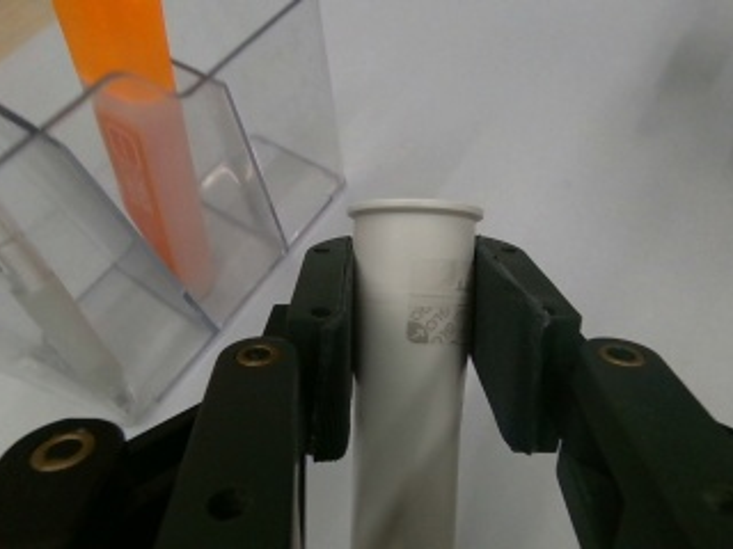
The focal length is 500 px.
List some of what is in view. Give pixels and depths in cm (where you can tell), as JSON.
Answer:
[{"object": "orange tube", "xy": [143, 138], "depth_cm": 12.2}, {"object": "white tube", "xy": [413, 378], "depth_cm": 9.3}, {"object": "clear organizer", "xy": [120, 284]}]

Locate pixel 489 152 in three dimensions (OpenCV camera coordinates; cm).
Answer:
(5.3, -5.3, 21.3)

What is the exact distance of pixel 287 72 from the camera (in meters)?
0.15

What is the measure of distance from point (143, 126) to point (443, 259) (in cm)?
8.0

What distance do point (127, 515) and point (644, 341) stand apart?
0.16 metres

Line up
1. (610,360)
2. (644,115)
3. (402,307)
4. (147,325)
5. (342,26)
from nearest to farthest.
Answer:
1. (610,360)
2. (402,307)
3. (147,325)
4. (644,115)
5. (342,26)

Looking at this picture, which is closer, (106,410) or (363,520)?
(363,520)

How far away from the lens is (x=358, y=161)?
8.52 inches

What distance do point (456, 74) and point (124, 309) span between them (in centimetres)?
18.2

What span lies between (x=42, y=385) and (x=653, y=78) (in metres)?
0.28

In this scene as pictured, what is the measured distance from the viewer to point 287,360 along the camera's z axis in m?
0.07

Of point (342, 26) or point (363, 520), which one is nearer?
point (363, 520)

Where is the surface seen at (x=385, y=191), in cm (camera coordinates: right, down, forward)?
(0.8, -3.5, 20.7)

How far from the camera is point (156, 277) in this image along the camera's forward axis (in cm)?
15.1

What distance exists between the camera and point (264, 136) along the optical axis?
159mm

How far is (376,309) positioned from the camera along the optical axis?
0.315 feet

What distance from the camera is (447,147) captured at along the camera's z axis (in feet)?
0.71

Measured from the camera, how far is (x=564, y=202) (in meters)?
0.20
